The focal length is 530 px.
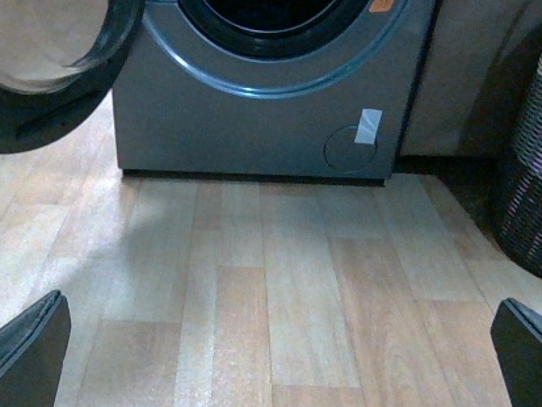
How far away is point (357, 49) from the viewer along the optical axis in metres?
1.020

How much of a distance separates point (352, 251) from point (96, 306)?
484mm

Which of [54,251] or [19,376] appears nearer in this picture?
[19,376]

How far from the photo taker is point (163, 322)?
818mm

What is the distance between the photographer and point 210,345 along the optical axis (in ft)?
2.585

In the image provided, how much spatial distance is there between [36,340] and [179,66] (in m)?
0.974

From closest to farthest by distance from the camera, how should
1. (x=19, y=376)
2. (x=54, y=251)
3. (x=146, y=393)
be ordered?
(x=19, y=376), (x=146, y=393), (x=54, y=251)

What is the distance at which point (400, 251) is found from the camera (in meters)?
1.034

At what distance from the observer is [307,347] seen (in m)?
0.808

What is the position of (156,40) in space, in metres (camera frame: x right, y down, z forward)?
(-0.214, -0.306, 0.973)

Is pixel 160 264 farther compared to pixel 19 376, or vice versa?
pixel 160 264

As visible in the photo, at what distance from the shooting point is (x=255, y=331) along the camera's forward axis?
0.824 meters

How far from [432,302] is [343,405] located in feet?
0.940

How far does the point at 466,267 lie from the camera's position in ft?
3.339

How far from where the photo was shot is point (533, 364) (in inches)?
3.66

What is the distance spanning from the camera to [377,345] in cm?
82.7

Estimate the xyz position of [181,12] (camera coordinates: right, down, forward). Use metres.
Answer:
(-0.165, -0.352, 0.963)

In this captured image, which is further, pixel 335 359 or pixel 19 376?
pixel 335 359

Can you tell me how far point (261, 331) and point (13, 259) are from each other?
0.460m

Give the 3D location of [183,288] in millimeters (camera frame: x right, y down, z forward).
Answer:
(-151, 145, 886)

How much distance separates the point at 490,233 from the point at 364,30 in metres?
0.491

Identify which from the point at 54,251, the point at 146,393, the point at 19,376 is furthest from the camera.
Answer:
the point at 54,251

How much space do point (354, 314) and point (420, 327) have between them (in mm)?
107
